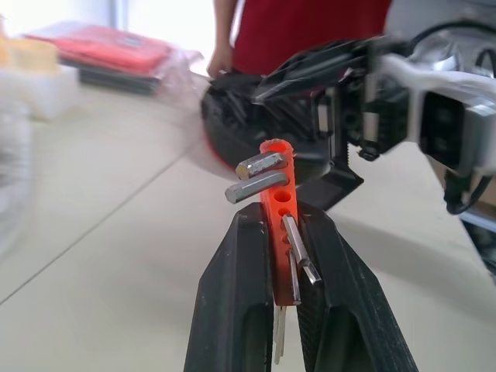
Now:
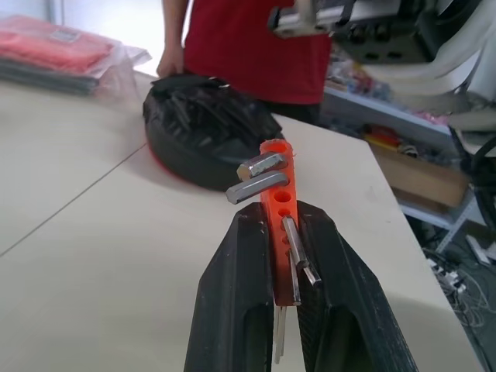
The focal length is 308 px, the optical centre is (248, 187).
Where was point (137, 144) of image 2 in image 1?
[196, 138]
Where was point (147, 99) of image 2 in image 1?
[205, 97]
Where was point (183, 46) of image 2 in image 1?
[232, 46]
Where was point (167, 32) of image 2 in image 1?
[218, 33]
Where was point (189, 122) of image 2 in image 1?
[245, 118]
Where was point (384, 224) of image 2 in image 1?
[434, 220]
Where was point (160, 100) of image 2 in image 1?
[217, 97]
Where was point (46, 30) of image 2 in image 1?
[117, 37]
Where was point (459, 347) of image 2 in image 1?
out of view
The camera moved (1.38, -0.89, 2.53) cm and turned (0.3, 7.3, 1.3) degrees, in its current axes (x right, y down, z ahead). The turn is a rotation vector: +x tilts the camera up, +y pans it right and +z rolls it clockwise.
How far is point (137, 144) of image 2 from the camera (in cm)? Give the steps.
In image 1: (196, 138)
Lens distortion: small
With the camera's turn undone = (196, 138) rotated by (-0.3, -7.3, -1.3) degrees = (153, 140)
Disparity in x = 153 - 137 = 16 px
Pixels from centre = 153 - 248 = -95 px
Depth = (focal length * move right - pixels from centre * move ahead) / disparity = (308 * 1.38 - (-95) * 2.53) / 16 = (425.04 - (-240.35)) / 16 = 665.39 / 16 = 41.6 cm
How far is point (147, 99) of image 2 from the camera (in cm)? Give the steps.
In image 1: (205, 97)
Lens distortion: small
With the camera's turn undone = (205, 97) rotated by (-0.3, -7.3, -1.3) degrees = (162, 98)
Disparity in x = 162 - 147 = 15 px
Pixels from centre = 162 - 248 = -86 px
Depth = (focal length * move right - pixels from centre * move ahead) / disparity = (308 * 1.38 - (-86) * 2.53) / 15 = (425.04 - (-217.58)) / 15 = 642.62 / 15 = 42.8 cm
